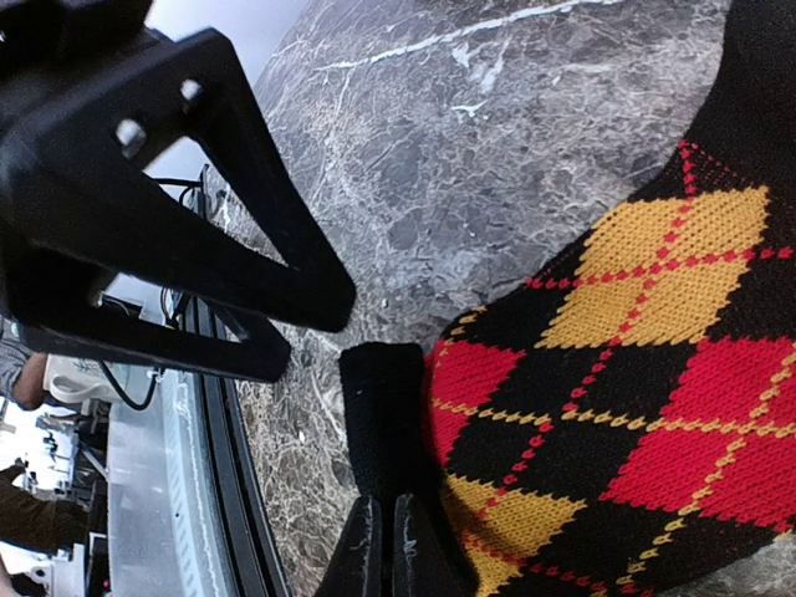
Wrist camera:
### To center the gripper on the argyle sock located at x=612, y=409, go left or right?
[a] right
[b] left
a

### If I'm looking through this camera, how far away is the argyle sock located at x=612, y=409?
[a] 71 mm
[b] 155 mm
a

